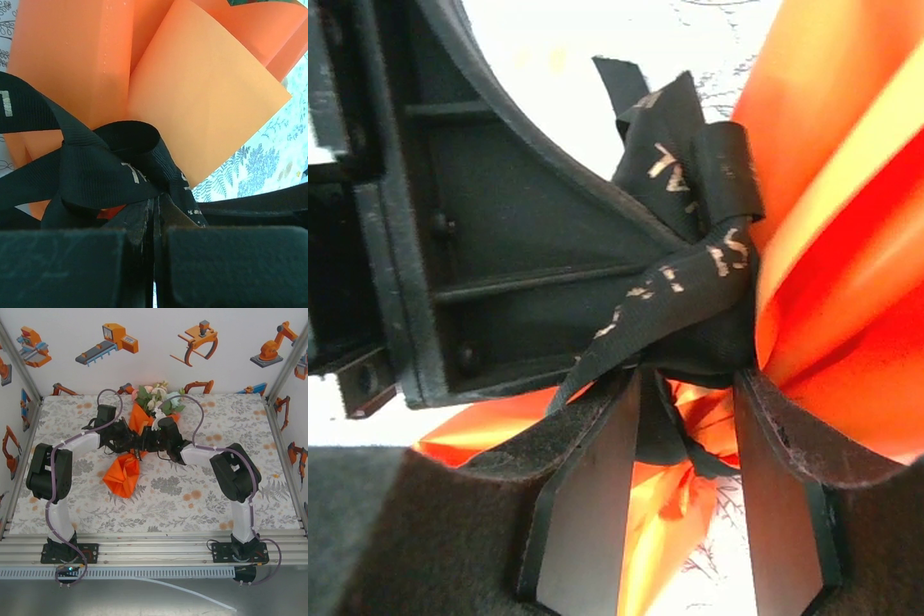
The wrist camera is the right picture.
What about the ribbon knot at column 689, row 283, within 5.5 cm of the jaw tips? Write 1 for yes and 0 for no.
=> 1
